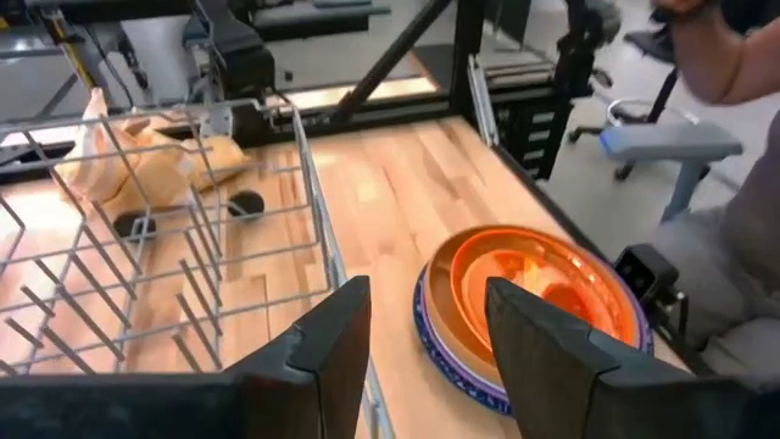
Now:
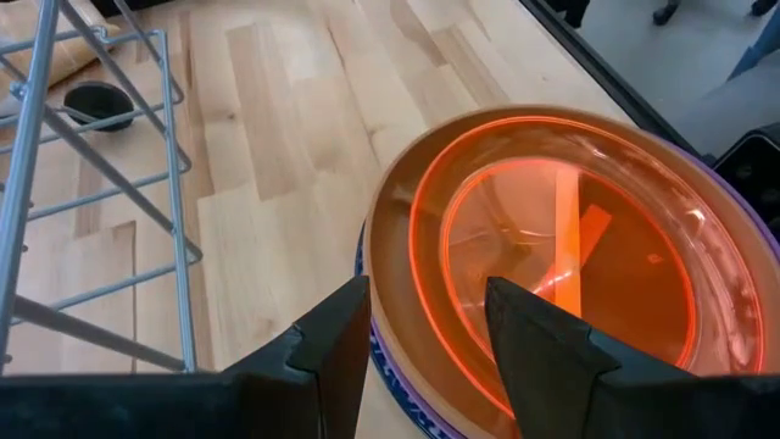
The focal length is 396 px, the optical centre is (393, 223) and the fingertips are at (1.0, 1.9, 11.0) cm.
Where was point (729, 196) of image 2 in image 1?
[616, 280]
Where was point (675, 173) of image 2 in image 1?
[588, 264]
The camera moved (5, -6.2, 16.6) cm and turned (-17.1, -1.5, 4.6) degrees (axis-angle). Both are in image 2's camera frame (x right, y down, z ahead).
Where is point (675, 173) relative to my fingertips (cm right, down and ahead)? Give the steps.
Same point in image 1: (588, 264)
Lens distortion: small
With the camera's turn undone = (588, 264) rotated by (17.1, 1.5, -4.6) degrees = (603, 128)
Disparity in x = 603 - 675 = -72 px
Pixels from centre = 603 - 393 = 210 px
Depth = (focal length * move right - pixels from centre * move ahead) / disparity = (396 * 5 - 210 * 16.6) / (-72) = (1980 - 3486) / (-72) = -1506 / (-72) = 20.9 cm
Right of the camera ~ 15.1 cm
Down from the camera ~ -2.7 cm
From the fingertips = (right, down, depth) - fingertips = (15.1, -2.7, 20.9) - (1.0, 1.9, 11.0) = (14.1, -4.6, 9.9) cm
Would the fingertips close on that exact spot? no
